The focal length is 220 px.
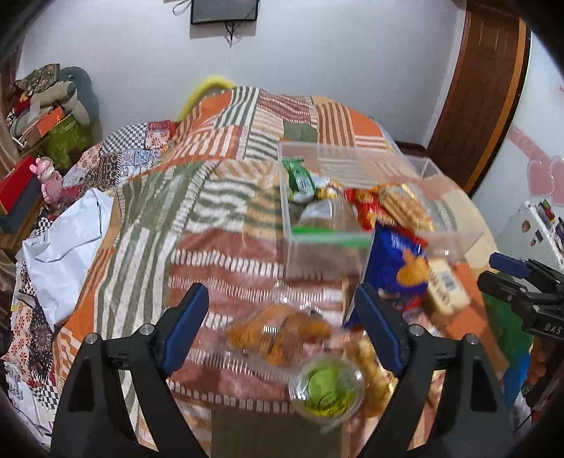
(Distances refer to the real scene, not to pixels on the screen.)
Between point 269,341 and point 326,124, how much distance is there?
2.104ft

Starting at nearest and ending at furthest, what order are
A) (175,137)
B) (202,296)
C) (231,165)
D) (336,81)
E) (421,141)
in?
(202,296)
(231,165)
(175,137)
(336,81)
(421,141)

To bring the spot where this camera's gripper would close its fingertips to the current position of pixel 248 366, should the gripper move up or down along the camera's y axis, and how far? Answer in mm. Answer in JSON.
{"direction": "down", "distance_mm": 81}

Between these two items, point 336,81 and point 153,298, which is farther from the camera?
point 336,81

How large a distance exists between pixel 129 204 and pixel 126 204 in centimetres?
1.3

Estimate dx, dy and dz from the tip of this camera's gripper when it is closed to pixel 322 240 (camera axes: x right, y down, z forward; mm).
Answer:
(31, -25, 40)

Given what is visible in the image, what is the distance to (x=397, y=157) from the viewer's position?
28.1cm

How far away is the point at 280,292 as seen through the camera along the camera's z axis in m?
0.21

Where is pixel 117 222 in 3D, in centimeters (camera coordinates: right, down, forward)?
(-31.7, -1.1, 32.7)

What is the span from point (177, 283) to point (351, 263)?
185 millimetres

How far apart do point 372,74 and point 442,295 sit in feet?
5.86

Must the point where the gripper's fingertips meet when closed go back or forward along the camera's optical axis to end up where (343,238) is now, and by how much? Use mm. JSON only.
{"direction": "forward", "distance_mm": 41}

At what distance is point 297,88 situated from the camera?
1.31 metres

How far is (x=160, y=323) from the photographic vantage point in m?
0.07

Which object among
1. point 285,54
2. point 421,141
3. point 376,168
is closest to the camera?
point 376,168

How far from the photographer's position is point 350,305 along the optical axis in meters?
0.18

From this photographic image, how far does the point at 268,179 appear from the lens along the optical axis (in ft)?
1.08

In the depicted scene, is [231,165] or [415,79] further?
[415,79]

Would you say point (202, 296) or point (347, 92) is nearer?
point (202, 296)

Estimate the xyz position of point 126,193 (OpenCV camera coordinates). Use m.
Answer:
(-0.285, -0.062, 0.317)

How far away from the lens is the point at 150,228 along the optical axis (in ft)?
0.79

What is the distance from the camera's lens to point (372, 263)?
0.15m

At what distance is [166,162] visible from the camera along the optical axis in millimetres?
440

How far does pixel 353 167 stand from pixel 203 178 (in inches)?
8.43

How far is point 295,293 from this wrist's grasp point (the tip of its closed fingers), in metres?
0.09

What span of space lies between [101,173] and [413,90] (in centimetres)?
233.1

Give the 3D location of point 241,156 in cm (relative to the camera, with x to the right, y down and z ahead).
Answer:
(-8.9, -15.5, 44.8)
